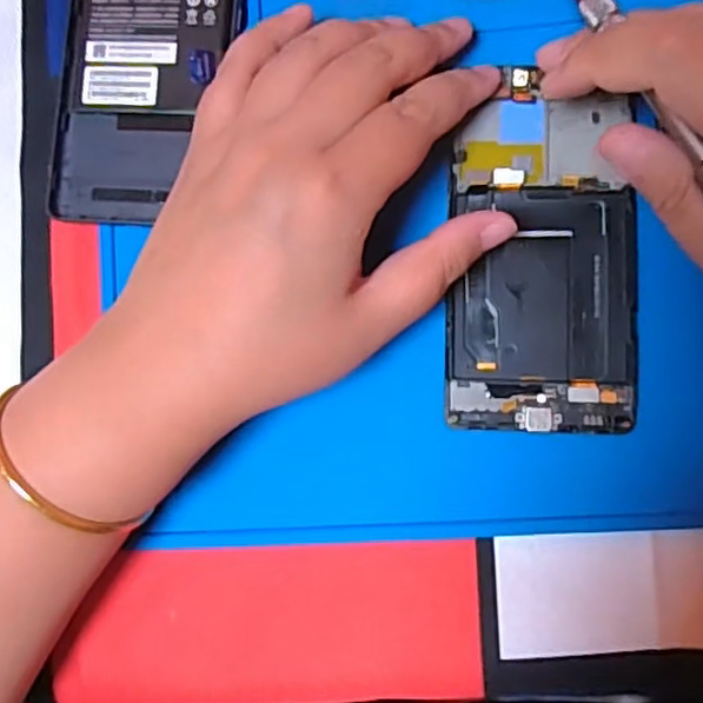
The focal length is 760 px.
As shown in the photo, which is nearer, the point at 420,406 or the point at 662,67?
the point at 662,67

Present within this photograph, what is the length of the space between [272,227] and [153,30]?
0.125m

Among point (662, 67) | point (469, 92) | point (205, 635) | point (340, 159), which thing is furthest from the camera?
point (205, 635)

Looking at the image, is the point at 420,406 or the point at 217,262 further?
the point at 420,406

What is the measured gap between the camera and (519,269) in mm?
275

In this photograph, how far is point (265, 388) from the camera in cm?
23.6

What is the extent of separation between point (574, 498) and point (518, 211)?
10.6cm

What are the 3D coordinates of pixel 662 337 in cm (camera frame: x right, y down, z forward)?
(11.0, -0.5, 26.9)

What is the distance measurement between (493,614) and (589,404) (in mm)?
82

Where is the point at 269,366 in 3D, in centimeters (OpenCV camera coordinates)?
(-2.6, 0.5, 23.4)

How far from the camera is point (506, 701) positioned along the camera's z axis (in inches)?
11.18

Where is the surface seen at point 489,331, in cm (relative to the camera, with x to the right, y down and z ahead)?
(5.0, -0.7, 27.5)

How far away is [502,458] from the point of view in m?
0.273

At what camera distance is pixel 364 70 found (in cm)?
23.5

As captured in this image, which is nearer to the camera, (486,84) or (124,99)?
(486,84)

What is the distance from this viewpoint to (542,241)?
27.4 centimetres

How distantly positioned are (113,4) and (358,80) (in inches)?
4.93

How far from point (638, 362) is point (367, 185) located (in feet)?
0.388

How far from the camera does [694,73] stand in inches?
7.93

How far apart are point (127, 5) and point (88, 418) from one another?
16.8cm

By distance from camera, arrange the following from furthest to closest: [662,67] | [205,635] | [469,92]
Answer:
[205,635] → [469,92] → [662,67]

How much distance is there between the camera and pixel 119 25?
0.295 m

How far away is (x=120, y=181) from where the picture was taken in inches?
11.83
